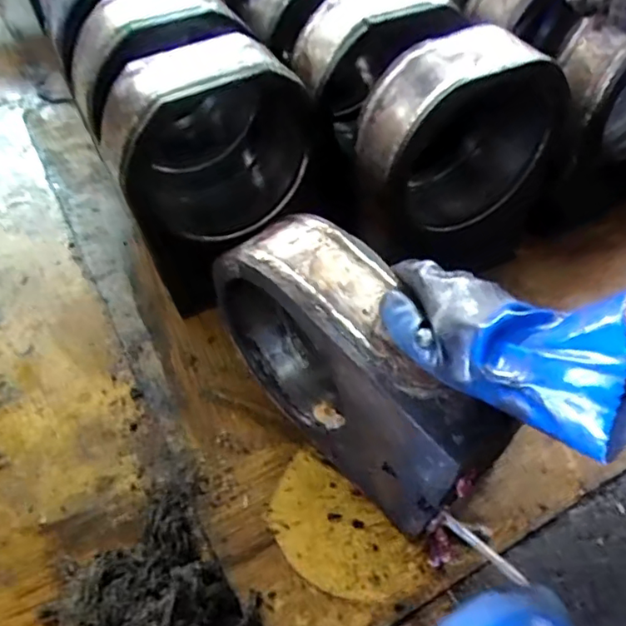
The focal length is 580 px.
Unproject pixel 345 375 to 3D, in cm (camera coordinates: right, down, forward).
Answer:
(2.6, 5.1, 46.6)

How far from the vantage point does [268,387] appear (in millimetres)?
650

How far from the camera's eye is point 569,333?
37.3cm

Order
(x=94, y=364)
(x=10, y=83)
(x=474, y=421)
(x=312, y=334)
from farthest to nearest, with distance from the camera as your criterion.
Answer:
(x=10, y=83), (x=94, y=364), (x=312, y=334), (x=474, y=421)

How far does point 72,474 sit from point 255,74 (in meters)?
0.466

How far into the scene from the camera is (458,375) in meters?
0.410

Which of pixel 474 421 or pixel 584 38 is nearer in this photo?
pixel 474 421

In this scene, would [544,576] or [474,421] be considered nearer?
[474,421]

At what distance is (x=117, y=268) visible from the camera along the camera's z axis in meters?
0.826

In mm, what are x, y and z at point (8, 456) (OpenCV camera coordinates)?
(-342, 162, 648)

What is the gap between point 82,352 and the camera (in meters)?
0.737

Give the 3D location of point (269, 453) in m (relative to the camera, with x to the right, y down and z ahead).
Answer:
(-0.048, 0.155, 0.636)

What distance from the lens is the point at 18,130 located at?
104.4 centimetres

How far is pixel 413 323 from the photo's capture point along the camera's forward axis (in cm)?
43.3

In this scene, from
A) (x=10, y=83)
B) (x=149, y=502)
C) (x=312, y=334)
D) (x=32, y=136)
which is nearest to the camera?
(x=312, y=334)

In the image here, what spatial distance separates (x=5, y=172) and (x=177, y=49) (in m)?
0.563

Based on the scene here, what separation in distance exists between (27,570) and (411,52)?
2.097ft

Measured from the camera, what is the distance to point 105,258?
2.742 feet

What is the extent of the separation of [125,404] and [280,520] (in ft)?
0.782

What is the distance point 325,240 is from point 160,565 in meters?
0.341

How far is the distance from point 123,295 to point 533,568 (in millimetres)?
596

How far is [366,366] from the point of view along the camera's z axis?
0.436 meters

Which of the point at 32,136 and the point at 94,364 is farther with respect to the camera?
the point at 32,136
